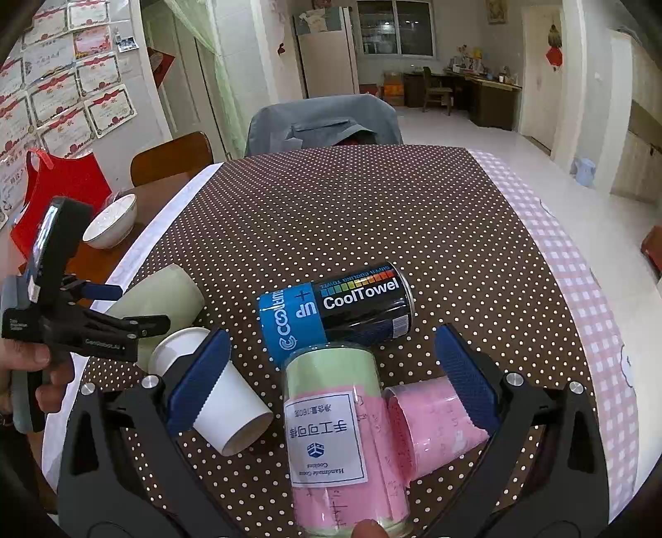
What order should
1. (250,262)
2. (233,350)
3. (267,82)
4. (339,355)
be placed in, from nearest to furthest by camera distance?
(339,355) → (233,350) → (250,262) → (267,82)

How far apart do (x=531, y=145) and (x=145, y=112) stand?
3.964 metres

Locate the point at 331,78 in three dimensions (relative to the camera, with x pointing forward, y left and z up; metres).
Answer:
(2.902, 0.017, 2.437)

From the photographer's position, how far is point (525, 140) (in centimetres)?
247.7

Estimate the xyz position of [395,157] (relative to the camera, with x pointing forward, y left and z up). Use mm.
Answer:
(485, -129, 202)

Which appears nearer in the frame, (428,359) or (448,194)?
(428,359)

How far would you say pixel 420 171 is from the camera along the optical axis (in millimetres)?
433

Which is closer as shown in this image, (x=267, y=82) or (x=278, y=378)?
(x=278, y=378)

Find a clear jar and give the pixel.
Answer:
[342,439]

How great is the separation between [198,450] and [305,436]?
0.419 feet

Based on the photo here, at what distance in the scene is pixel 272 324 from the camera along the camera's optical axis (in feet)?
0.559

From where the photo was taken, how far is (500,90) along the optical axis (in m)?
2.359

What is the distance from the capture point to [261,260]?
31.1 cm

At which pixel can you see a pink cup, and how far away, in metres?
(434, 417), 0.114 metres

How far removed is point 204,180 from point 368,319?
0.543 meters

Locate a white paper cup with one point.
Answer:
(215, 388)

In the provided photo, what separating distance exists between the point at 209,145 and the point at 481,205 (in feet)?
2.656

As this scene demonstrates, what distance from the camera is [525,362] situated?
168 millimetres

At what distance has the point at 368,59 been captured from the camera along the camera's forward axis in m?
3.518

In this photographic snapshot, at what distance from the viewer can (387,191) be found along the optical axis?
15.49 inches
